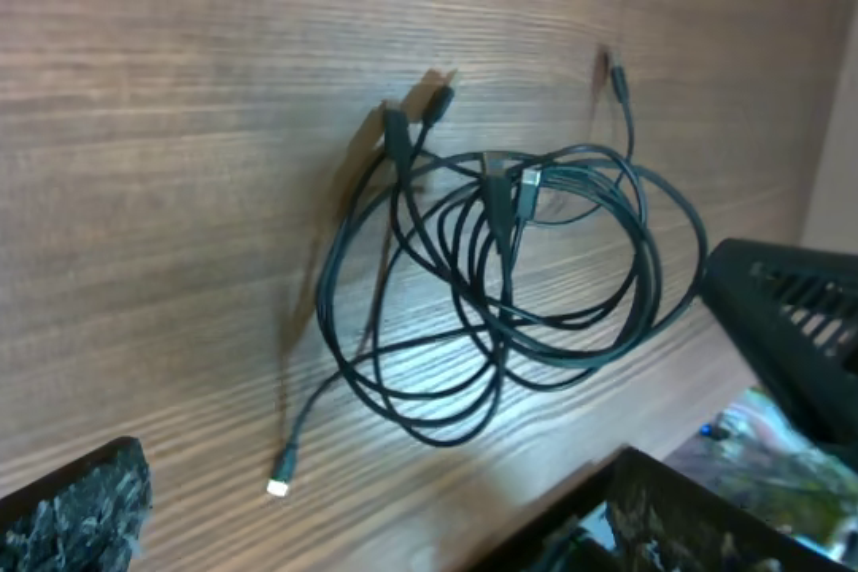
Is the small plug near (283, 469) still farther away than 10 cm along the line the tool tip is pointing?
yes

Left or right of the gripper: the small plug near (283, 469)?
left

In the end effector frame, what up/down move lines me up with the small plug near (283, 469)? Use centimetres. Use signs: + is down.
12.9

